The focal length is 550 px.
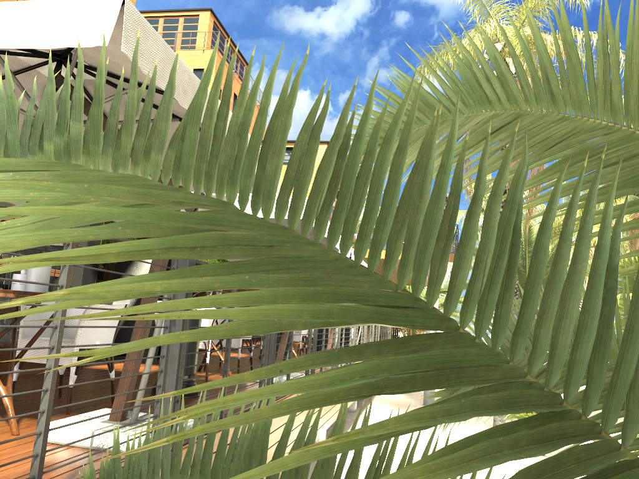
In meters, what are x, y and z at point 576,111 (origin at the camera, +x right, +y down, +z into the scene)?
(0.60, -0.27, 1.29)

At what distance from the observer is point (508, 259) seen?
583mm

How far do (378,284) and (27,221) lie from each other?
0.36 metres

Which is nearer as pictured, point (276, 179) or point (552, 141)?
point (276, 179)

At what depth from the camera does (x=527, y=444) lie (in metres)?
0.35

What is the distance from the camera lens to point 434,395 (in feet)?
8.35

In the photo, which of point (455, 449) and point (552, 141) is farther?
point (552, 141)

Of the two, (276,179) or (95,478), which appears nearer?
(276,179)

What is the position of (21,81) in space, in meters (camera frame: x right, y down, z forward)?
(-1.99, -0.99, 3.70)

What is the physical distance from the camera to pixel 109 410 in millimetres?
3325

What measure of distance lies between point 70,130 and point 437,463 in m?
0.73

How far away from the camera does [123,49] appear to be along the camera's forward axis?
210 cm

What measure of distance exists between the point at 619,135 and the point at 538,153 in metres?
0.18

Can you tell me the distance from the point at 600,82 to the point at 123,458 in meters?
2.28

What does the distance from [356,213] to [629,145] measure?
792 millimetres

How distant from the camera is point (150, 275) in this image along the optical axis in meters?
0.46

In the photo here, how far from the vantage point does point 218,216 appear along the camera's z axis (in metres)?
0.54

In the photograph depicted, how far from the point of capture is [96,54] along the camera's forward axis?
3.12 metres

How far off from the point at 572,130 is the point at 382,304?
980 mm

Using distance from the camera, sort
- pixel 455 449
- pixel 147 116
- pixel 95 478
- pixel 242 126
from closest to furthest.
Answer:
pixel 455 449, pixel 242 126, pixel 147 116, pixel 95 478

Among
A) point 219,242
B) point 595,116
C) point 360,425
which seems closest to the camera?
point 219,242

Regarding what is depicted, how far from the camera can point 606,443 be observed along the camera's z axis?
1.40 feet

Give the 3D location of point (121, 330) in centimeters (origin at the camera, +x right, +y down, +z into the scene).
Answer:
(-262, 135, 735)
